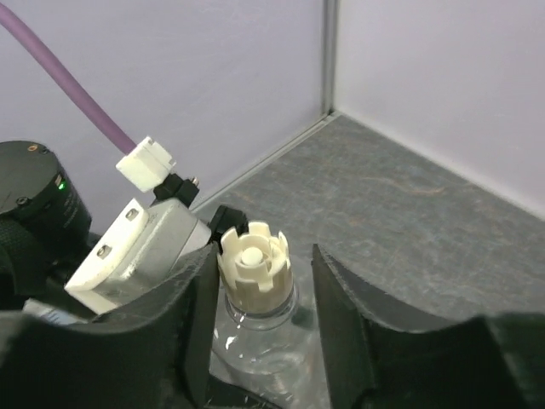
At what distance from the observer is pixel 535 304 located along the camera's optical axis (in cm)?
55.4

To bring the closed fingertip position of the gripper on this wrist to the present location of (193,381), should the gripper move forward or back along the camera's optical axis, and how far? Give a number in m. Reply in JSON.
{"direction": "back", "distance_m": 0.054}

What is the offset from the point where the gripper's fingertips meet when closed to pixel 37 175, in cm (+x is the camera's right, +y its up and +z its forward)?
(-11.7, 3.6, 1.9)

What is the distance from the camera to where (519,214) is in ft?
2.19

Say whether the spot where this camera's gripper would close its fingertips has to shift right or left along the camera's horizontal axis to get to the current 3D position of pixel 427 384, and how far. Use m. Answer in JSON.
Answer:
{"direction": "right", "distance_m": 0.025}

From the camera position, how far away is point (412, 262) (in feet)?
2.05

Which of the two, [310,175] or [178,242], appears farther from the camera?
[310,175]

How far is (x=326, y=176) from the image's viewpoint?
78.5 centimetres

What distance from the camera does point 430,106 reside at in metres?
0.73

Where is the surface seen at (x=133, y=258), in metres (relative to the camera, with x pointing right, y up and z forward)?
(-0.051, -0.020, 0.122)

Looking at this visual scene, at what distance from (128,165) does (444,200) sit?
708mm

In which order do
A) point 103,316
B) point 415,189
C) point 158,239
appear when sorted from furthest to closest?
point 415,189 → point 158,239 → point 103,316

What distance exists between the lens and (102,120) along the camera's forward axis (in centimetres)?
14.2

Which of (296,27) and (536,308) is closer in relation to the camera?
(536,308)

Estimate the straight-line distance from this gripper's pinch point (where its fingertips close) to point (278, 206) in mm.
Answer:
595

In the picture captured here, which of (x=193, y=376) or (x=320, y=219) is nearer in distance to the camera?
(x=193, y=376)

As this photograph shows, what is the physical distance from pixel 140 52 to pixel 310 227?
45.1 centimetres

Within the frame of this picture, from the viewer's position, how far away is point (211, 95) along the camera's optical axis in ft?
2.28

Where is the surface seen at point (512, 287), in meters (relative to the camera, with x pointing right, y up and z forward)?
(0.421, -0.144, 0.575)

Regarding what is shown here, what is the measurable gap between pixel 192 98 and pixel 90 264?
1.934 feet

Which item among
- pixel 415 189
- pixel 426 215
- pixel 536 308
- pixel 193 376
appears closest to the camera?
pixel 193 376

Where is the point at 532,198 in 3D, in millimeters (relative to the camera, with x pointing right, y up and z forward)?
(534, 15, 671)

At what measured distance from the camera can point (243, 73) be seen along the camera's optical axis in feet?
2.37

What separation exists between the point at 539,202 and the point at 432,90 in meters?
0.31

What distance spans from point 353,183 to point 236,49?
0.38 metres

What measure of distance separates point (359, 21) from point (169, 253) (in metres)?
0.79

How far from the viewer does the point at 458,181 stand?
0.74 m
